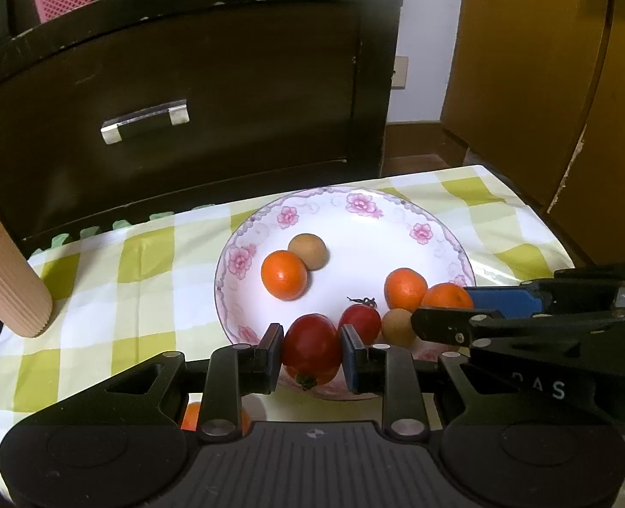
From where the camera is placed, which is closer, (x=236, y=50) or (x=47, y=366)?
(x=47, y=366)

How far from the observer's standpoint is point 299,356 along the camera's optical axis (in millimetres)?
125

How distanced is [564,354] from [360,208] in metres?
0.219

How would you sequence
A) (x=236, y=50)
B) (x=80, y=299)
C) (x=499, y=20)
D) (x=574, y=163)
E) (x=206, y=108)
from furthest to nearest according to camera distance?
(x=499, y=20) → (x=574, y=163) → (x=206, y=108) → (x=236, y=50) → (x=80, y=299)

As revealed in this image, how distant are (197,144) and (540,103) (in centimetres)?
68.2

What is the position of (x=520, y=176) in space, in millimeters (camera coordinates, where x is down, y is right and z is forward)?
(-188, 496, 640)

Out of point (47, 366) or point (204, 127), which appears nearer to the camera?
point (47, 366)

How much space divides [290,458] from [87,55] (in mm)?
335

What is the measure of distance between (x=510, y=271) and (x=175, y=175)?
355 millimetres

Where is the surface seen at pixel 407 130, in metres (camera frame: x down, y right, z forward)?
(-0.358, 0.273, 0.858)

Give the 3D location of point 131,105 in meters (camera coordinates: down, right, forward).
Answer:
(-0.146, -0.177, 0.257)

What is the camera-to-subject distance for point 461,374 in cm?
8.0

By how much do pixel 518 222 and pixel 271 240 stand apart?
0.247m

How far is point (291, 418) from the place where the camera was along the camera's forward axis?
0.600ft

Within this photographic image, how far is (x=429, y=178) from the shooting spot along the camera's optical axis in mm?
333

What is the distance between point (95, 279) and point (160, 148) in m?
0.149

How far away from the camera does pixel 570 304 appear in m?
0.125

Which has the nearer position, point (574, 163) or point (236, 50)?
point (236, 50)

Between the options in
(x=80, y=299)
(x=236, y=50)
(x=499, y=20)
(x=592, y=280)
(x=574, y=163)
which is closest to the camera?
(x=592, y=280)

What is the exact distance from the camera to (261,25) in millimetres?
247

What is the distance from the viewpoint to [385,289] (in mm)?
219

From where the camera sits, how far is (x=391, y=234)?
0.880 feet

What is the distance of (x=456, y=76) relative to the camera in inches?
29.05
